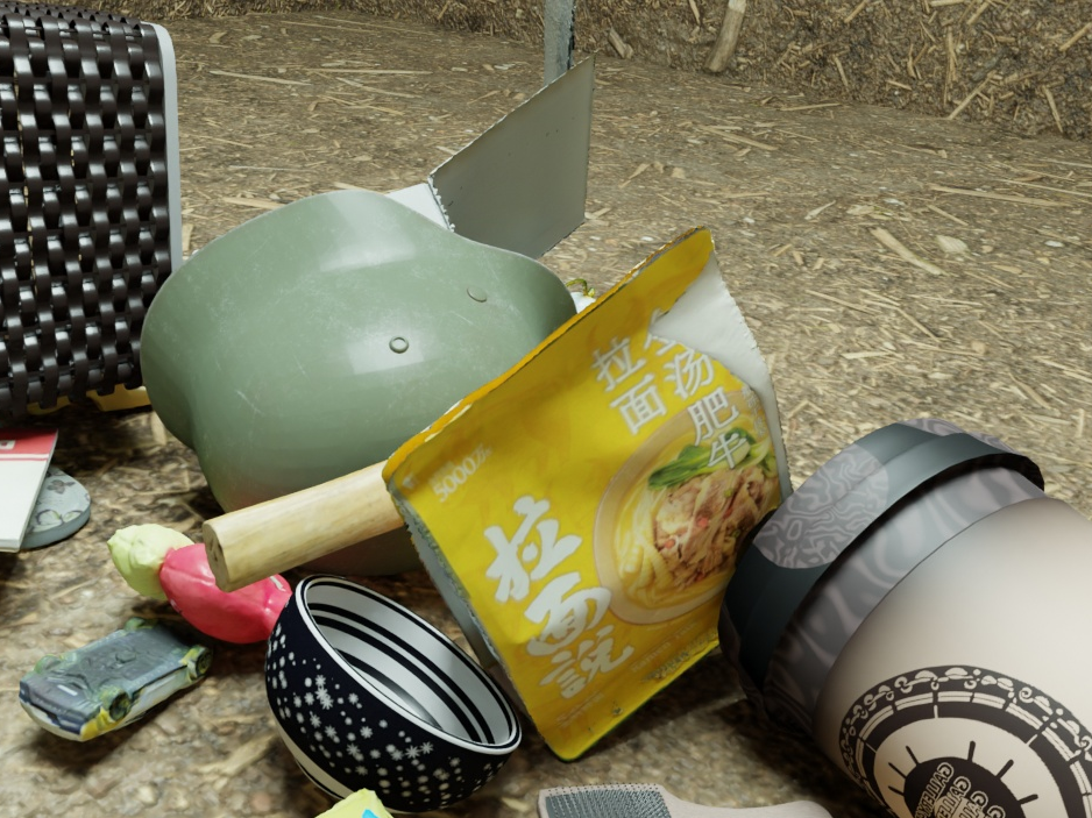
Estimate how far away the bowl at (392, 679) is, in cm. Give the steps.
Edge pixels: (280, 613), (495, 774)
Real size ≈ 12.2 cm
Size in the image = √((495 - 280)² + (774 - 613)²) = 269 px
Focal length ≈ 1070 px
Depth = focal length · real size / size in the image = 1070 · 12.2 / 269 = 48.5 cm
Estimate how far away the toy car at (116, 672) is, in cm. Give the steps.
Edge pixels: (34, 721), (206, 646)
Real size ≈ 9.2 cm
Size in the image = √((206 - 34)² + (721 - 646)²) = 188 px
Depth = focal length · real size / size in the image = 1070 · 9.2 / 188 = 52.4 cm
